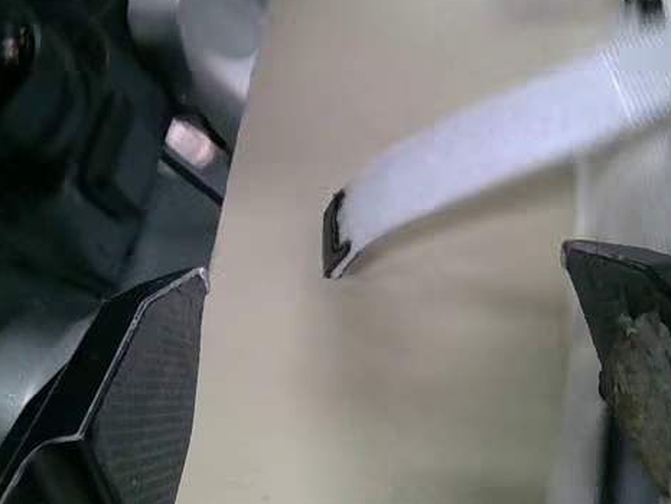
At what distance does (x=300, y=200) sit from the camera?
0.581 ft

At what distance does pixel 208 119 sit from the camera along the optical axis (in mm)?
368

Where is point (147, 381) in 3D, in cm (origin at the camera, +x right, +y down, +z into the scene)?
(-2.5, 1.7, 7.5)

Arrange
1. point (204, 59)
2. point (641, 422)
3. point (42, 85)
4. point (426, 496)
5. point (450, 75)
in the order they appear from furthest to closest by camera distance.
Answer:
point (204, 59) > point (42, 85) > point (450, 75) > point (426, 496) > point (641, 422)

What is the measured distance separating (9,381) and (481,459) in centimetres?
23.5

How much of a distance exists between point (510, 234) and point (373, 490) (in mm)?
80

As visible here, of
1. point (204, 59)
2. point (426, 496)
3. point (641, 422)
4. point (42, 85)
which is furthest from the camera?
point (204, 59)

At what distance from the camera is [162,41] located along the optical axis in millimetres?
345

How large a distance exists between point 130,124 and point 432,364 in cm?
22.3

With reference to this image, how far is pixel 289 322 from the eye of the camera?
16.3cm

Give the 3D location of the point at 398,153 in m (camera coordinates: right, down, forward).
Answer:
(0.017, -0.026, 0.147)

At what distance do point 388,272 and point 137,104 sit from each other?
0.711ft

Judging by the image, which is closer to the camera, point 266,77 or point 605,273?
point 605,273

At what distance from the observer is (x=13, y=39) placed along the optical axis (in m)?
0.225

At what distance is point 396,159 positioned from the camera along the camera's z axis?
0.147 metres

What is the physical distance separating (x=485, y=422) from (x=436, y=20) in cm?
13.7

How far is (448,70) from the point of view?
0.190m

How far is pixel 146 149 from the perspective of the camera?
31.2 cm

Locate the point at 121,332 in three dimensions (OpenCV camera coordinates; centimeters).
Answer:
(-2.7, 1.0, 7.2)

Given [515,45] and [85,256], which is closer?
[515,45]

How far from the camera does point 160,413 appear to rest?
7.8cm

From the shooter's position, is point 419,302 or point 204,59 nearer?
point 419,302

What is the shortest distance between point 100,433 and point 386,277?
0.363ft
